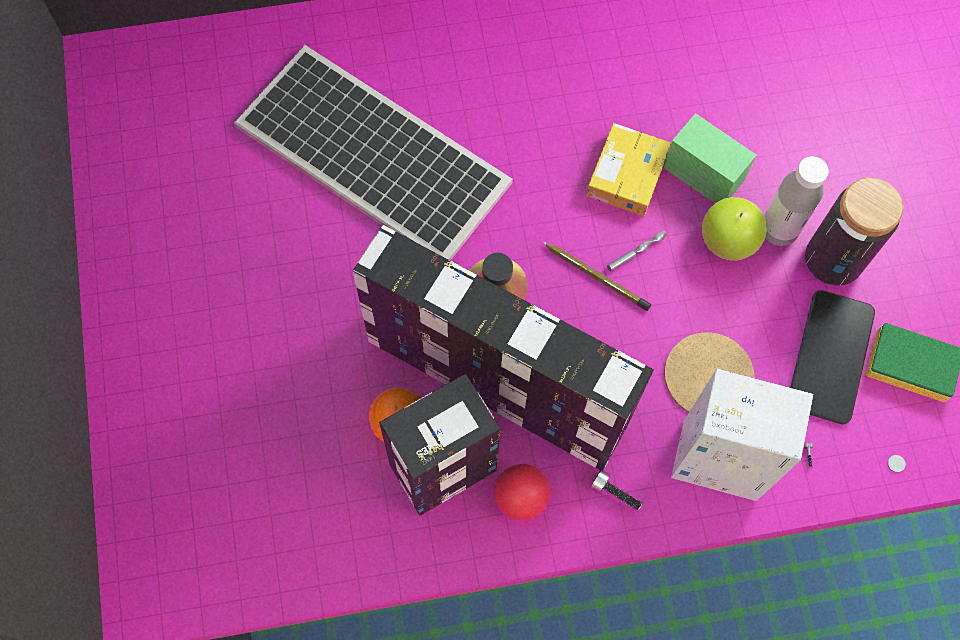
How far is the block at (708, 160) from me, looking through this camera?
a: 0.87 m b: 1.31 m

b

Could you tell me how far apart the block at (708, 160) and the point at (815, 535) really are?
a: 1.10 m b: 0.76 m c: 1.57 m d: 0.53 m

a

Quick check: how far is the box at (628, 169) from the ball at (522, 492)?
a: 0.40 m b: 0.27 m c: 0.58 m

a

